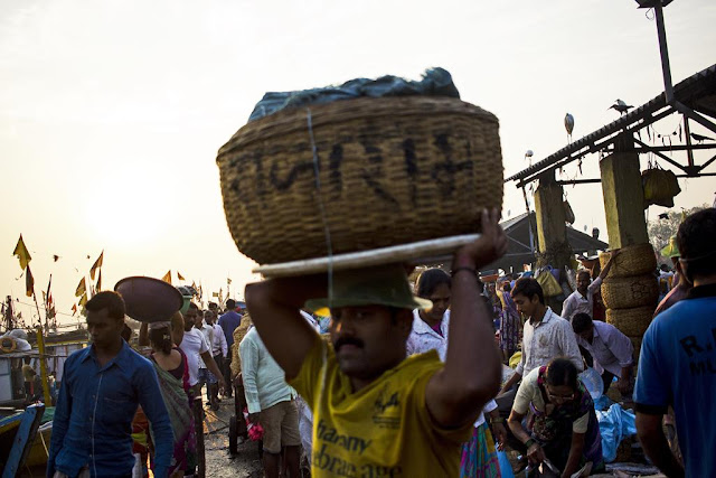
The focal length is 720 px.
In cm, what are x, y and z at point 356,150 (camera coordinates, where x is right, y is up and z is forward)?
(0, 24, 191)

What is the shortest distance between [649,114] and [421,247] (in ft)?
28.0

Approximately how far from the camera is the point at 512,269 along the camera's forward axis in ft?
87.4

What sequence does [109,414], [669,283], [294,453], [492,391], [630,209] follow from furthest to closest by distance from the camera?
1. [669,283]
2. [630,209]
3. [294,453]
4. [109,414]
5. [492,391]

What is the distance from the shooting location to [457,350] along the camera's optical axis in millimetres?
2021

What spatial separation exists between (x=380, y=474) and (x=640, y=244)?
8.68 meters

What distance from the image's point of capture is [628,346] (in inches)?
326

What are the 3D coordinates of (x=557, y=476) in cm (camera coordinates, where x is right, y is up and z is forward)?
(151, -180, 542)

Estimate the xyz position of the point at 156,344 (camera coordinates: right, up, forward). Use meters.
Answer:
(-2.04, -1.06, 7.24)

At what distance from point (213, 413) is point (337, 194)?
43.6ft

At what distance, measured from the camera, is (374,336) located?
2322mm

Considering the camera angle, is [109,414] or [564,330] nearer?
[109,414]

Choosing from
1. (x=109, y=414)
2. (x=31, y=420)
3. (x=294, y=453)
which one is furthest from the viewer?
(x=294, y=453)

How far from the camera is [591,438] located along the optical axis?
17.9 ft

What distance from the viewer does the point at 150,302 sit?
21.0ft

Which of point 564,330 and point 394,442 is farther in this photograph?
point 564,330

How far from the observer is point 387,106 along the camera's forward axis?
75.7 inches

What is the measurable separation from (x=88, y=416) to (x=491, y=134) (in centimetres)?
331

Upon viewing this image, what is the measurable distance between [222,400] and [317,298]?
1496 cm

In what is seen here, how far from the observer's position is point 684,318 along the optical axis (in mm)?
3012

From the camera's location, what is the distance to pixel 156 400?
4.51 meters

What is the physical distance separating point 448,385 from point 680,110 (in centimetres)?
763

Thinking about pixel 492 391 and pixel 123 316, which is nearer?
pixel 492 391
